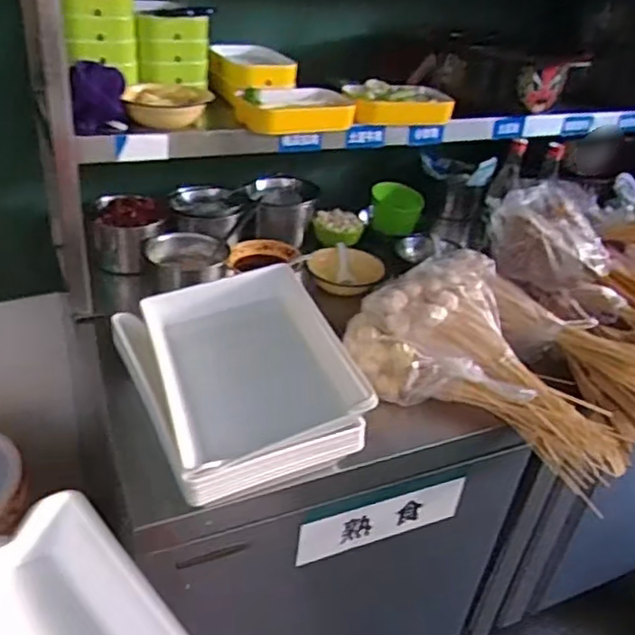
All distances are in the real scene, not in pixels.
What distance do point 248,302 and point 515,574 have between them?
0.844 metres

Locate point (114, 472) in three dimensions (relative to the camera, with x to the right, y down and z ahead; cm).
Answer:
(-35.4, 27.0, 109.9)

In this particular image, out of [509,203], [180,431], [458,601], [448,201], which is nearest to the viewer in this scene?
[180,431]

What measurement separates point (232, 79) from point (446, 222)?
2.375 ft

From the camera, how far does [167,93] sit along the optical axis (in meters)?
1.060

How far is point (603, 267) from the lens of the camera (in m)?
1.114

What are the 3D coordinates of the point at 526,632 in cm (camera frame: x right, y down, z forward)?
(54.3, 82.1, 167.5)

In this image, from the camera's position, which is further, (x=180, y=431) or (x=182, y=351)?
(x=182, y=351)

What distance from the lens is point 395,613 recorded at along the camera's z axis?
56.61 inches

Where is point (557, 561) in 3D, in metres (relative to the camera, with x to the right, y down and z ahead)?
(0.527, 0.536, 1.417)

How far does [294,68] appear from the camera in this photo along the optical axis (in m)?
1.174

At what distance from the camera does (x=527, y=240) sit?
44.62 inches

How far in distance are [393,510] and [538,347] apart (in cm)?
36.5

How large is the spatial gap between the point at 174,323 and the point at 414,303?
382 mm

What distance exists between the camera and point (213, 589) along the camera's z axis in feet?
4.501

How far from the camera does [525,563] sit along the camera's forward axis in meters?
1.350

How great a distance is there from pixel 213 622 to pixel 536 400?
0.867 metres

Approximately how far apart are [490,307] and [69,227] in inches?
27.47

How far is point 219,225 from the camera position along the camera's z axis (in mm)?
1361

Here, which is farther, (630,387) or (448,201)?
(448,201)

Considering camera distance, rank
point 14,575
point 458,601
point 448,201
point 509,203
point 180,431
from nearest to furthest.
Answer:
point 14,575, point 180,431, point 509,203, point 458,601, point 448,201

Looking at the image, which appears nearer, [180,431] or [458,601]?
[180,431]

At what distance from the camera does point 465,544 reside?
4.446 feet
